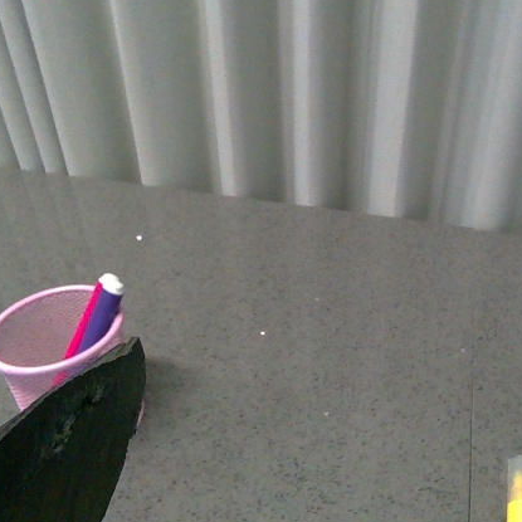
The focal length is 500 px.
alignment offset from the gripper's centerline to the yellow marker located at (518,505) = right: 12.7 centimeters, down: 22.8 centimeters
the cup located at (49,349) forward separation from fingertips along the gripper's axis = 21.4 centimeters
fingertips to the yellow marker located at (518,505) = 28.7 centimeters
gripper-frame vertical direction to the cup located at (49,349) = down
